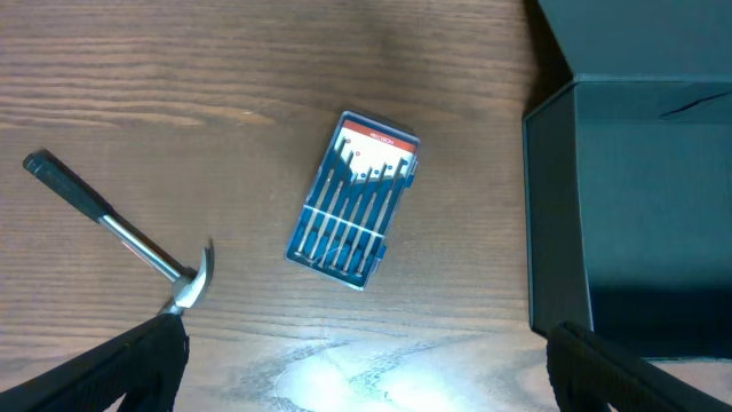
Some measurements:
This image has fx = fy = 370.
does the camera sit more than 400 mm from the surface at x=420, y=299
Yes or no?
no
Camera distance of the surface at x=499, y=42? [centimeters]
I'd estimate 32.9 cm.
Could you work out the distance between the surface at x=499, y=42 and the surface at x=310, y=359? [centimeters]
Roughly 31.7 cm.
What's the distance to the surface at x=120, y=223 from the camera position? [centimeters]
It's roughly 30.3 cm from the lens.
